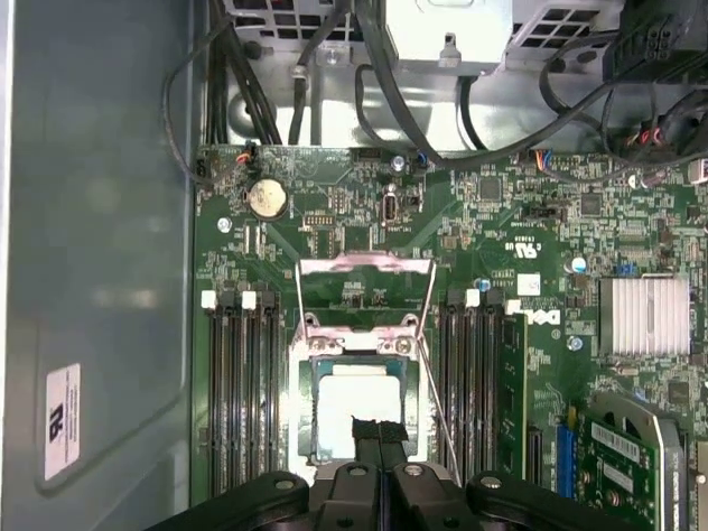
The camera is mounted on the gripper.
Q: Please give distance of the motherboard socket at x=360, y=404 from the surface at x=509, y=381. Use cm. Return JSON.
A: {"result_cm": 7.9}
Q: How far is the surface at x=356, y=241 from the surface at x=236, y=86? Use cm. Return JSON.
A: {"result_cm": 11.7}
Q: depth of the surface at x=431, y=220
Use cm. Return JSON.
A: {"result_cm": 24.8}
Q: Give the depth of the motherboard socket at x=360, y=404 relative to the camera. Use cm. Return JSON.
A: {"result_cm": 23.5}
